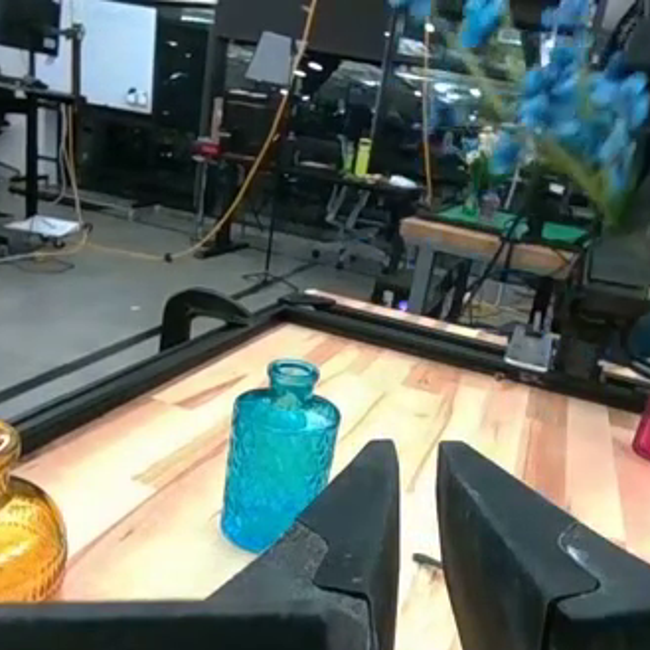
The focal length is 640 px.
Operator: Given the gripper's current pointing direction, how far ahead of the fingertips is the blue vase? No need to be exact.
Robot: Approx. 0.22 m.
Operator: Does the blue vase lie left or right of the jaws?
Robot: Left.
